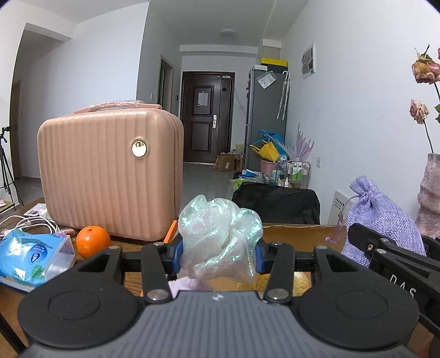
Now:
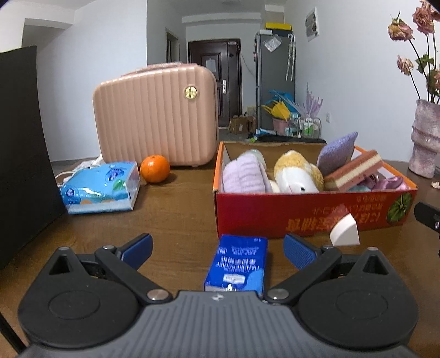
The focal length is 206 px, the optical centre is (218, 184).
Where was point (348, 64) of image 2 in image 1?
[345, 105]
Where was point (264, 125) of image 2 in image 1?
[251, 165]
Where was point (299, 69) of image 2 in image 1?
[292, 109]
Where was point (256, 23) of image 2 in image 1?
[253, 58]
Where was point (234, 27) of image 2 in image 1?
[230, 60]
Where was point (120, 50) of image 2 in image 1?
[112, 73]
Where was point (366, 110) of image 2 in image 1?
[362, 157]
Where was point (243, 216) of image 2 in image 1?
out of view
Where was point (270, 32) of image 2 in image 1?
[265, 68]
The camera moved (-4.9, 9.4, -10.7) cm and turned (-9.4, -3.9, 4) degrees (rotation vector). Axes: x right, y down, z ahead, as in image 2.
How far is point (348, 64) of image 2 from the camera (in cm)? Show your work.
Match in image 1: (345, 105)
Lens distortion: too large to triangulate
Depth by eye: about 110.8 cm
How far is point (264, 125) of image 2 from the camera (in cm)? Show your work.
Match in image 1: (251, 165)
Lens distortion: small
With the camera's turn undone = (251, 165) rotated by (9.4, 3.9, -4) degrees = (264, 127)
Shift in y = 127 - 125 = 2 px, too small to triangulate
Depth by eye: about 292.3 cm
